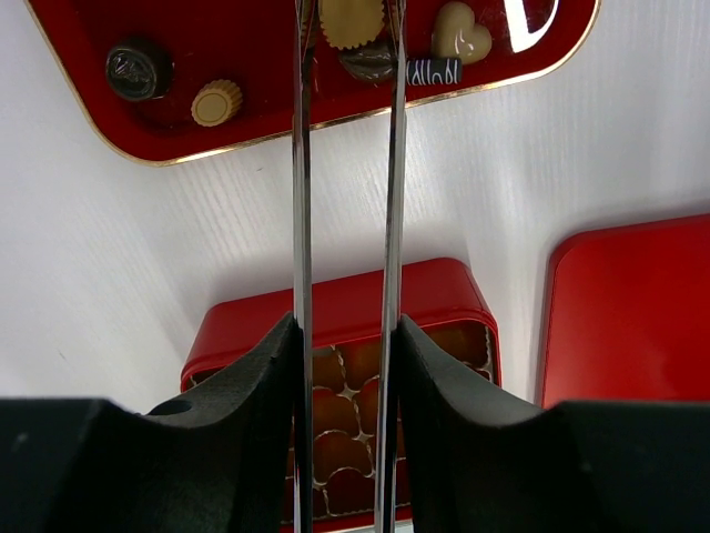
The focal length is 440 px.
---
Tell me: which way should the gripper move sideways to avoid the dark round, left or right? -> right
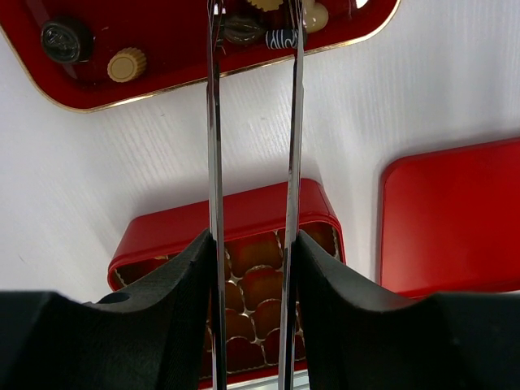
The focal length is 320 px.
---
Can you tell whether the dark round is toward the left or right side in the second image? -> left
